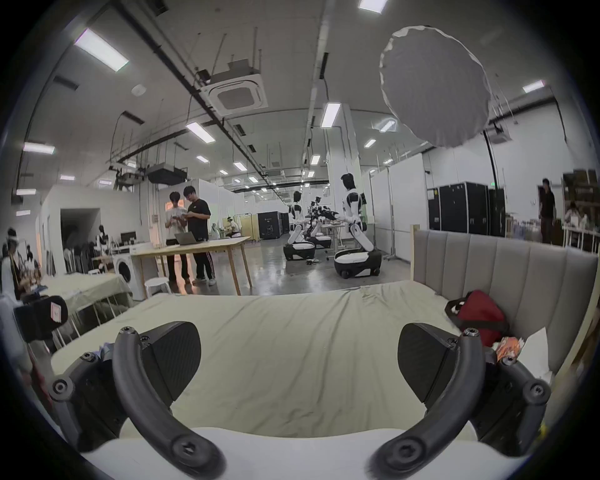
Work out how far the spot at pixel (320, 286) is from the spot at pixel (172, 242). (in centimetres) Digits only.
260
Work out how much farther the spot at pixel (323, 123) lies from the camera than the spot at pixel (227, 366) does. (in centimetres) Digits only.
352
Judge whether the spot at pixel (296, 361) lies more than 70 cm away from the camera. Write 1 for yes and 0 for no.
0
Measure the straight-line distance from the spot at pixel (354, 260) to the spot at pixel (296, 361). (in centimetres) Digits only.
207
